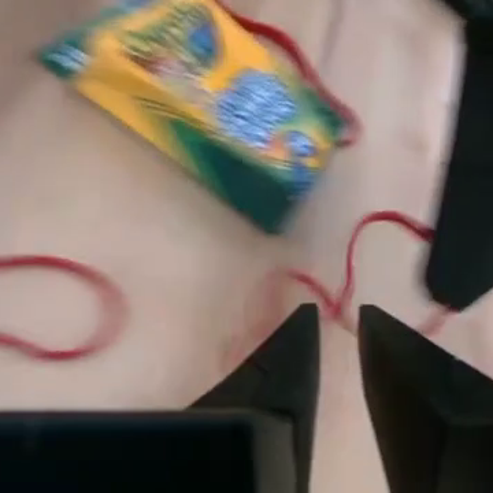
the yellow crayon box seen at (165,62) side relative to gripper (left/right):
left
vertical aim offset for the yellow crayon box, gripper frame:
66 mm up
